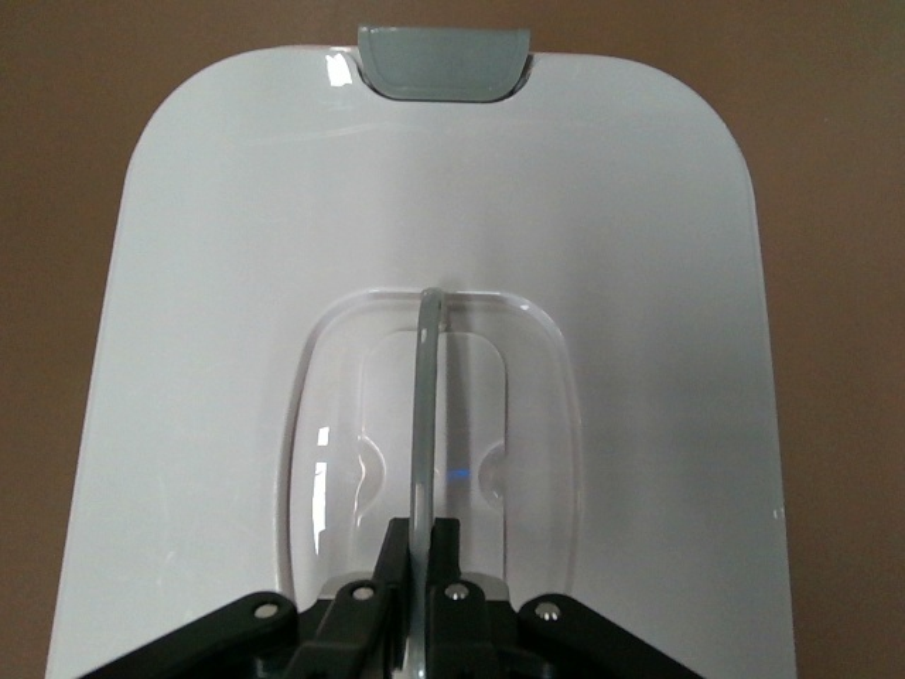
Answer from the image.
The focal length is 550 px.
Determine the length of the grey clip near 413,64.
0.06m.
